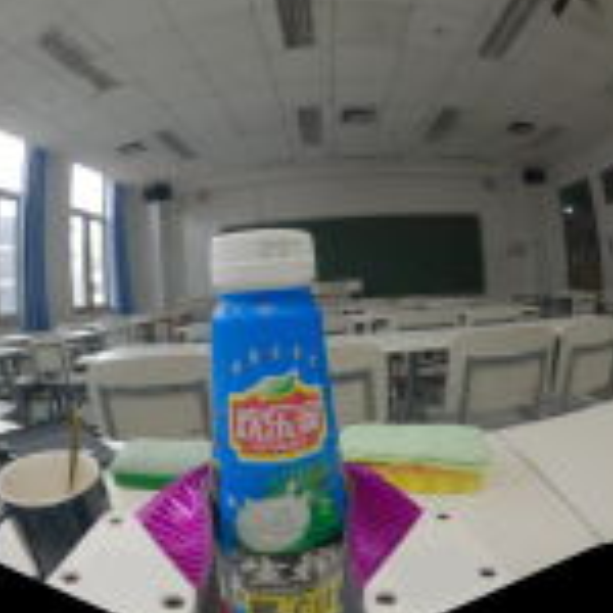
Q: Between the plastic bottle seen at (271, 422) and the point at (337, 234), which is further from where the shot was taken?
A: The point at (337, 234) sits farther back.
Q: Depth ordering question: the green chalkboard seen at (394, 251) in front of the point at (181, 390) relative to the camera?
A: No
Q: How far is the point at (18, 345) from me, looking through this camera? Measure in m. Roughly is fine.
A: About 2.1 m.
Q: Where in the image can you see a dark mug?
A: (42, 504)
